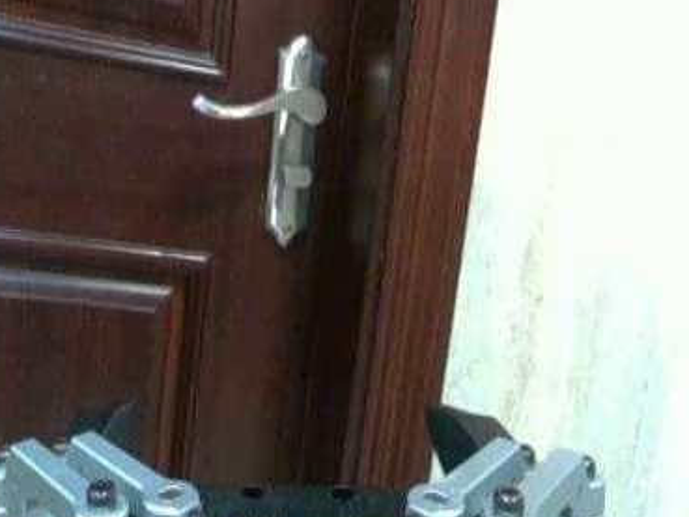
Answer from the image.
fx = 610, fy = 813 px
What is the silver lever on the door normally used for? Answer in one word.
Opening
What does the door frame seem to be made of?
Dark reddish-brown wood
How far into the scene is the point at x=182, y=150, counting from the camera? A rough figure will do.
The point at x=182, y=150 appears at a camera distance of 54 cm.
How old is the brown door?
The photo can't show how old the door is.
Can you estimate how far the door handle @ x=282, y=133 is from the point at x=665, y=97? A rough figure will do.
The distance separating the point at x=665, y=97 and the door handle @ x=282, y=133 is roughly 36 cm.
